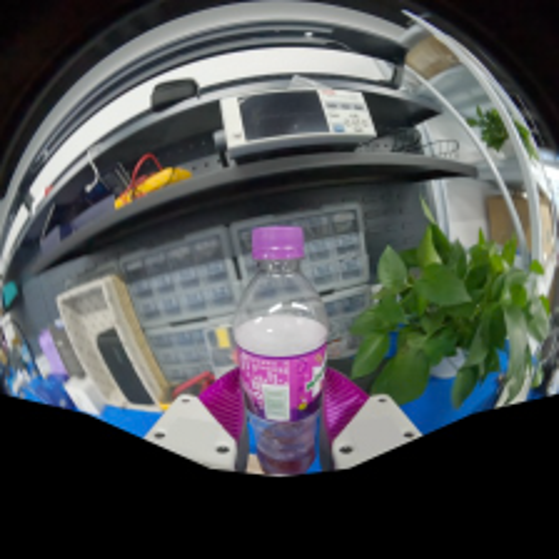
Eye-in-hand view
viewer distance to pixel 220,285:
44.4cm
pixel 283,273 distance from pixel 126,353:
45.3cm
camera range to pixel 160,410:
40.6cm
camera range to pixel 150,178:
30.6cm
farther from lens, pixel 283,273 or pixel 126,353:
pixel 126,353
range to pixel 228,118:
21.4cm
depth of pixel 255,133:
22.4cm
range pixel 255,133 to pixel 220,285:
30.7cm
